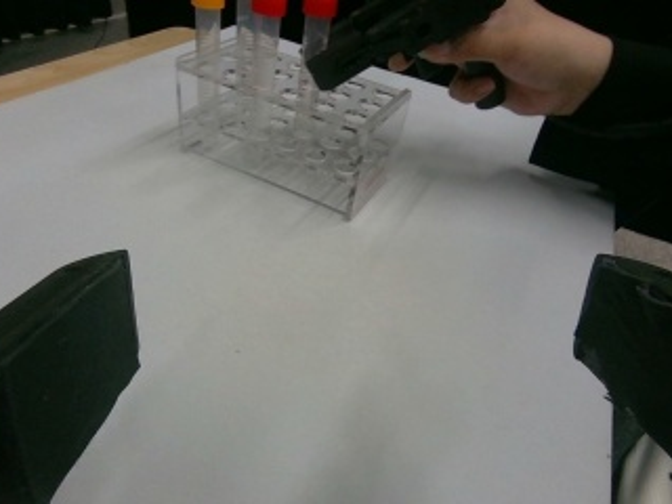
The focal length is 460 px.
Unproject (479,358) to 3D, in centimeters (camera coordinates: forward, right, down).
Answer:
(25.1, 7.8, 5.8)

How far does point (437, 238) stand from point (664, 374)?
25.7 centimetres

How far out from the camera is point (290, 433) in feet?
0.66

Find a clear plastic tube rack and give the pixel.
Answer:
(292, 131)

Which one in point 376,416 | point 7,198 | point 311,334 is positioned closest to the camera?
point 376,416

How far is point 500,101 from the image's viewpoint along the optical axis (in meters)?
0.35

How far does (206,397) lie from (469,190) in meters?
0.27

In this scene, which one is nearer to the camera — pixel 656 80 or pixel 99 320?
pixel 99 320

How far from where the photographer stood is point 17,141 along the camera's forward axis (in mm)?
337

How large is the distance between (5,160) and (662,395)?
0.39m

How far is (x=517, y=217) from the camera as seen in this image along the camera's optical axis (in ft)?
1.20

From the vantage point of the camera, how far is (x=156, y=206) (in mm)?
303

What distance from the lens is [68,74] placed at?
1.571 ft

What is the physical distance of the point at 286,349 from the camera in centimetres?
23.4

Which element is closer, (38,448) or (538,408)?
(38,448)

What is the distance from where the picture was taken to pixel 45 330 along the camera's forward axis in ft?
0.20

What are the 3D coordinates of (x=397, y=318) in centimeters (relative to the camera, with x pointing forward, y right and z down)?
(26.3, 3.5, 3.8)

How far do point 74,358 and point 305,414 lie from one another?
15.6 cm
